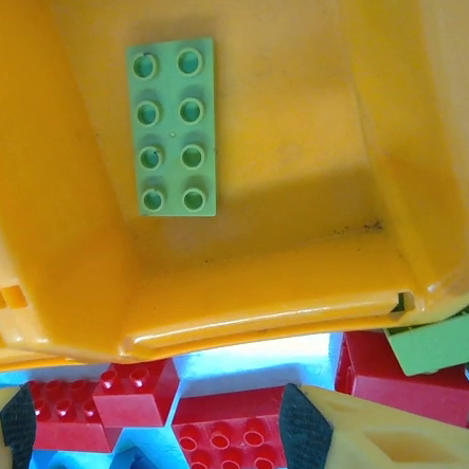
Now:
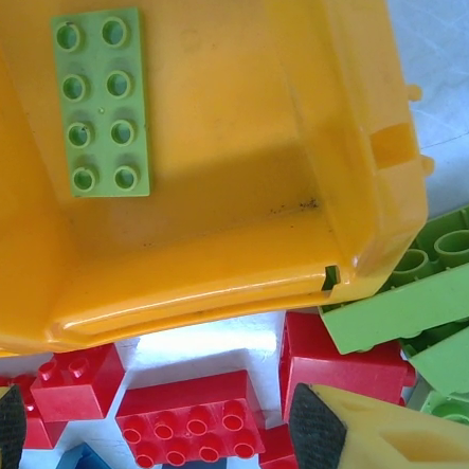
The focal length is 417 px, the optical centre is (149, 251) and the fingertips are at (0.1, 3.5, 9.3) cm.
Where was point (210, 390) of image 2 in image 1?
[265, 402]
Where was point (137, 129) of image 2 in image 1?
[206, 153]
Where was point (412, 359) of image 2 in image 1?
out of view
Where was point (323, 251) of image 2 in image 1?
[395, 277]
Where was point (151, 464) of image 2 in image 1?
out of view
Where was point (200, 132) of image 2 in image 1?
[267, 155]
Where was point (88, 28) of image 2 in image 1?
[164, 57]
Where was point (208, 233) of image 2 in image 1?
[270, 251]
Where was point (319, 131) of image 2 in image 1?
[397, 162]
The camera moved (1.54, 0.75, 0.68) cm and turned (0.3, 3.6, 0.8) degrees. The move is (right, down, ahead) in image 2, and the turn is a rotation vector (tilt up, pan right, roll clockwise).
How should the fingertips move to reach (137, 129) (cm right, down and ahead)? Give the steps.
In image 1: (206, 153)
Lens distortion: small
With the camera's turn undone = (206, 153) rotated by (-0.3, -3.6, -0.8) degrees = (178, 155)
Shift in x = 178 - 137 = 41 px
Pixels from centre = 178 - 149 = 29 px
Depth = (focal length * move right - pixels from centre * move ahead) / shift = (417 * 1.54 - 29 * 0.68) / 41 = (642.18 - 19.72) / 41 = 622.46 / 41 = 15.2 cm
Right of the camera = (x - centre x) * depth / focal length = (137 - 149) * 15.2 / 417 = -0.4 cm
Down from the camera = (y - centre y) * depth / focal length = (129 - 251) * 15.2 / 417 = -4.4 cm
Offset = (right, down, depth) - fingertips = (-0.4, -4.4, 15.2) - (0.1, 3.5, 9.3) = (-0.5, -7.9, 5.9) cm
Between the fingers? no
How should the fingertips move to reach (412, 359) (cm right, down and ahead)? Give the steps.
In image 1: out of view, so can't triangulate
Estimated depth ~ 14.0 cm
Right of the camera = (x - centre x) * depth / focal length = (412 - 149) * 14.0 / 417 = 8.8 cm
Down from the camera = (y - centre y) * depth / focal length = (359 - 251) * 14.0 / 417 = 3.6 cm
Offset = (right, down, depth) - fingertips = (8.8, 3.6, 14.0) - (0.1, 3.5, 9.3) = (8.7, 0.1, 4.7) cm
Between the fingers? no
